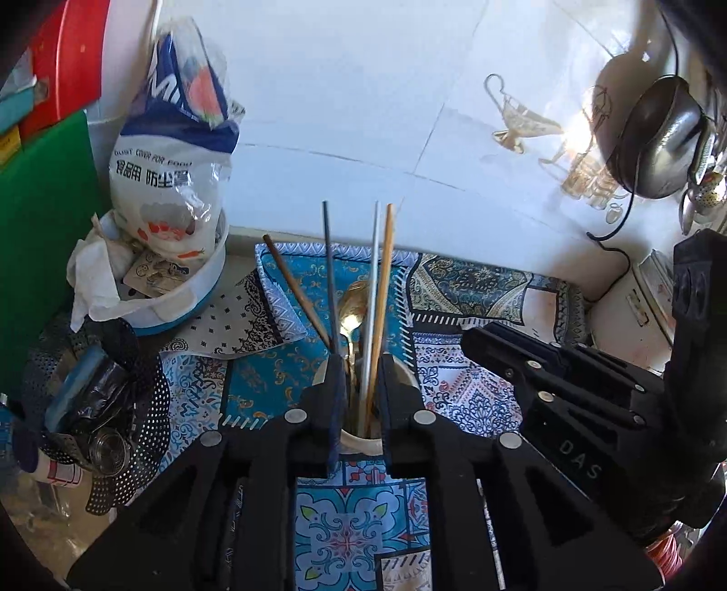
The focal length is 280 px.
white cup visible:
Yes.
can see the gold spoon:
Yes.
